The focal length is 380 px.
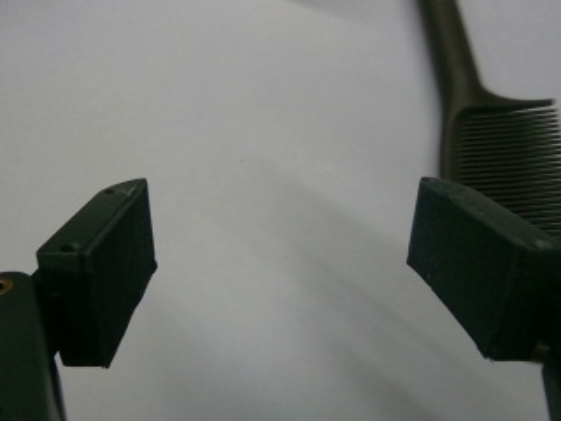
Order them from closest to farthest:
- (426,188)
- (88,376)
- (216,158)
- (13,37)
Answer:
(426,188) < (88,376) < (216,158) < (13,37)

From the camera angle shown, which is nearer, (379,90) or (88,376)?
(88,376)

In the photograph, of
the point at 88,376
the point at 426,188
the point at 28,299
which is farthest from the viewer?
the point at 88,376

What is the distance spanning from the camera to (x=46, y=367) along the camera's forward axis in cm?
5.0

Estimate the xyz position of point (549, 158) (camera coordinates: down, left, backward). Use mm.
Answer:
(-22, -114, -168)

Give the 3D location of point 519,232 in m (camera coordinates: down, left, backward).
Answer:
(0.004, -0.046, -0.076)

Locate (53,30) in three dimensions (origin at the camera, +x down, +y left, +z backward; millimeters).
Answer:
(-141, 178, -285)

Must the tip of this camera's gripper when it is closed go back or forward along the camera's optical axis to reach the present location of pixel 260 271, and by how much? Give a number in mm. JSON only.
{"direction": "forward", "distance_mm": 55}

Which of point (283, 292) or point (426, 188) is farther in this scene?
point (283, 292)

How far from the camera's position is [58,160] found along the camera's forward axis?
0.221m

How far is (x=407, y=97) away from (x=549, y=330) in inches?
5.76

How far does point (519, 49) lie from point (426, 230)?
153mm

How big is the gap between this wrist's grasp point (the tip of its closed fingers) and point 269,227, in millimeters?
64

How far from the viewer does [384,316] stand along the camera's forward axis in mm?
150

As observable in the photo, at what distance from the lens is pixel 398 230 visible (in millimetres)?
165

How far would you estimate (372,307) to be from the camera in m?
0.152

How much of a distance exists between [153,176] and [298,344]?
4.58 inches

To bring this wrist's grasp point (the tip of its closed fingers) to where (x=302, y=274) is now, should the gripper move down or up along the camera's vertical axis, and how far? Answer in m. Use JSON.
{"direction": "down", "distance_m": 0.021}

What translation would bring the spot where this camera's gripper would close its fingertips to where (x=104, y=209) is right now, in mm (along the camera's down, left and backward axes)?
(-7, 40, 31)

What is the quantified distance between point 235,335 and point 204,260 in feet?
0.124

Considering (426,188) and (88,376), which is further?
(88,376)

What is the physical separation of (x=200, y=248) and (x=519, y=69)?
0.177 metres

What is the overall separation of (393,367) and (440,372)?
0.016m

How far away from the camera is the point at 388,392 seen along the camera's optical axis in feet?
0.452

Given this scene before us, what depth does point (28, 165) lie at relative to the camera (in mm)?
224

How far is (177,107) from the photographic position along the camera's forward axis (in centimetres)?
22.2

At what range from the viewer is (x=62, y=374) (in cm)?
16.2
